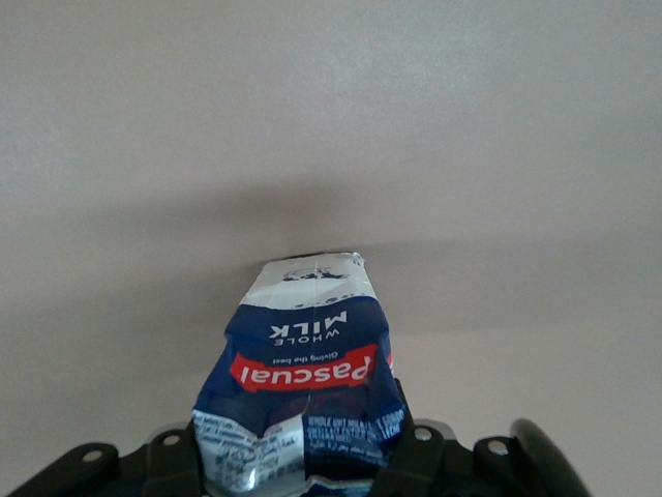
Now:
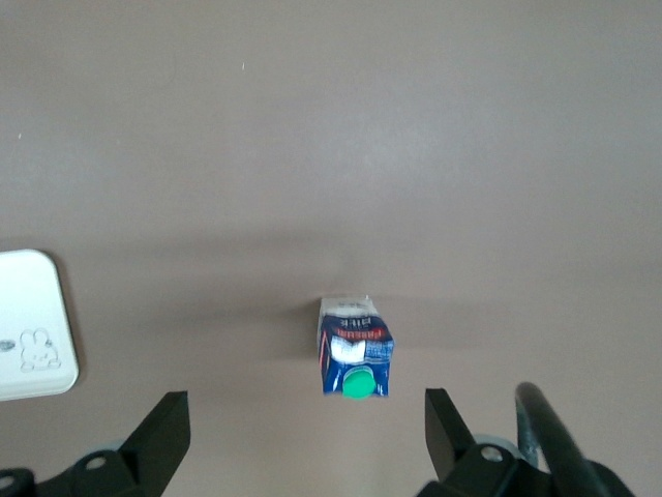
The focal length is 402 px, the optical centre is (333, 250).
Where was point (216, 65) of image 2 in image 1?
out of view
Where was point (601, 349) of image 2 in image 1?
out of view
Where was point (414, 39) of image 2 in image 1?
out of view
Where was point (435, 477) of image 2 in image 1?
on the gripper
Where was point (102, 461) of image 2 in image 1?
on the gripper
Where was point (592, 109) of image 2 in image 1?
out of view
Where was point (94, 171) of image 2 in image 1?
out of view
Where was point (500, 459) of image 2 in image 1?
on the gripper
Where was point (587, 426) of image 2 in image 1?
out of view
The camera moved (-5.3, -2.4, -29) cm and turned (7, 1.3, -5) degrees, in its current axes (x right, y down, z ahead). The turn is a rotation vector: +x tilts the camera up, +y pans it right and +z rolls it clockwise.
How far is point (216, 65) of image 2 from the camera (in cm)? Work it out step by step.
In image 1: out of view, so can't triangulate
Depth by eye ≈ 54.1 cm
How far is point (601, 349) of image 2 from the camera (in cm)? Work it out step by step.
In image 1: out of view, so can't triangulate
Depth by eye ≈ 62.2 cm
